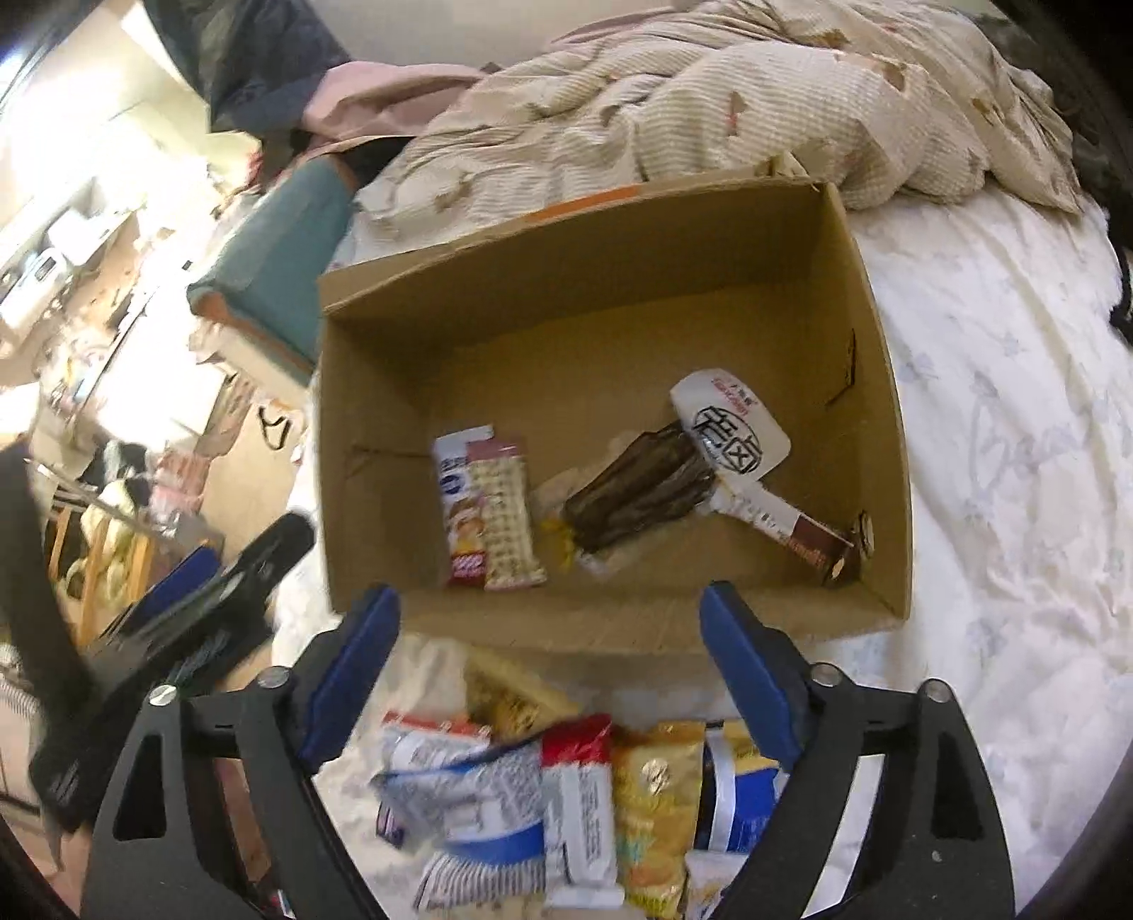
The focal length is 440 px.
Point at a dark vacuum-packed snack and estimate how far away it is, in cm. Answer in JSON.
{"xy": [658, 477], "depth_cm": 24.0}
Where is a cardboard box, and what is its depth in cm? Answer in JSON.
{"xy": [552, 327], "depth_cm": 28.0}
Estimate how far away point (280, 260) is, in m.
0.496
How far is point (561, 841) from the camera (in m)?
0.149
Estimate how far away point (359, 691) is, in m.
0.080
